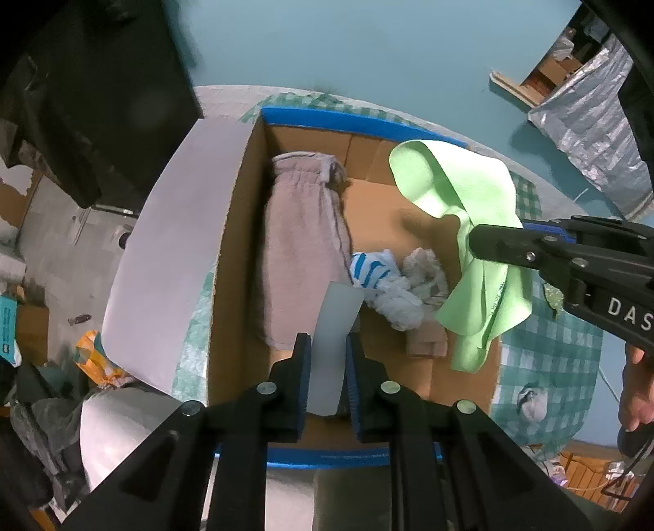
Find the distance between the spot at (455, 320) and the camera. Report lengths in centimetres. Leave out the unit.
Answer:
12.8
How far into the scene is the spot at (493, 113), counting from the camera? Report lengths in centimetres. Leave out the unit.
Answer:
57.5
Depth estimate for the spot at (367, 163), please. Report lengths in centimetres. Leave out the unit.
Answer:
28.0
